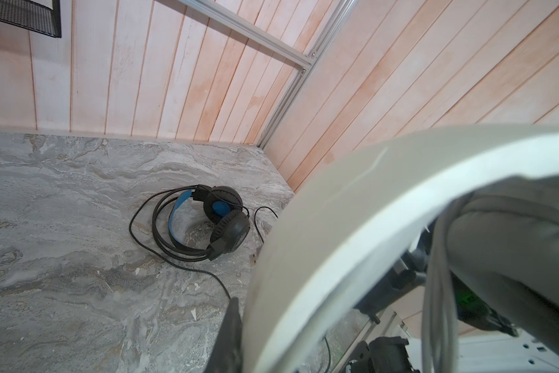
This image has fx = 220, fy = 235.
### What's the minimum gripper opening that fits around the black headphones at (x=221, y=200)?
21.9cm wide.

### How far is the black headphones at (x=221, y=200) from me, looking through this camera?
About 53.3cm.

